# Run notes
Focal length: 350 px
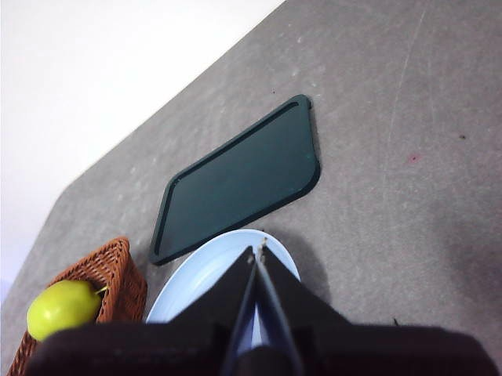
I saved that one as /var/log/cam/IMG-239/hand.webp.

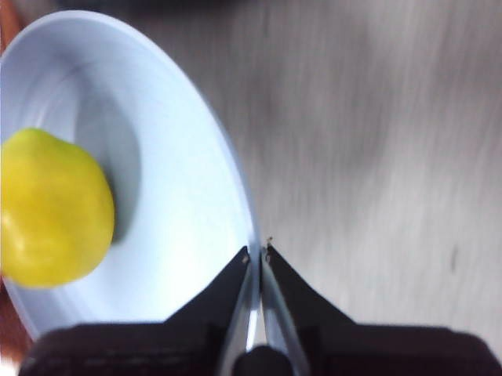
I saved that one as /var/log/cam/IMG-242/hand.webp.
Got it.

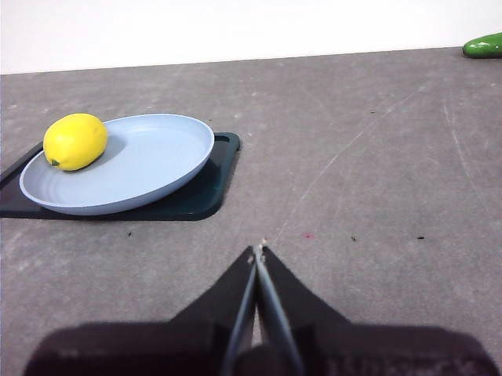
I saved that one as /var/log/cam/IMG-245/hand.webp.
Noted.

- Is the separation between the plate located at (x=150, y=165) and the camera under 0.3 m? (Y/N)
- N
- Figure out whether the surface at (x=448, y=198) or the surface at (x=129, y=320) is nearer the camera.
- the surface at (x=129, y=320)
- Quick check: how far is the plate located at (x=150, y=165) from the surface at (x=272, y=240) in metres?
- about 0.182 m
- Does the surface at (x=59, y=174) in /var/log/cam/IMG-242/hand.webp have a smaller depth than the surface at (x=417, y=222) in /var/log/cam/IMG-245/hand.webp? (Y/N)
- Y
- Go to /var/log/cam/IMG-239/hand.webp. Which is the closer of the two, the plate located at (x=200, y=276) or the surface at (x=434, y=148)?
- the surface at (x=434, y=148)
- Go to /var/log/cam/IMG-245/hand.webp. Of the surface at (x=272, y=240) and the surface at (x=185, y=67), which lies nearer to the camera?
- the surface at (x=272, y=240)
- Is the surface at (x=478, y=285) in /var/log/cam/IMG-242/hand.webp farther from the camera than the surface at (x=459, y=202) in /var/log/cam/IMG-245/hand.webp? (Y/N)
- N
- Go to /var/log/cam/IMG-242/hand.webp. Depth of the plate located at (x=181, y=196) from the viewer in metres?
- about 0.169 m
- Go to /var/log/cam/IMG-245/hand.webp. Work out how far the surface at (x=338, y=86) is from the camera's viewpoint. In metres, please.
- about 0.572 m
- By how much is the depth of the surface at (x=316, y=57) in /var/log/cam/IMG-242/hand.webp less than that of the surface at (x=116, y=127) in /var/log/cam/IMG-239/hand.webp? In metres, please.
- 0.701 m
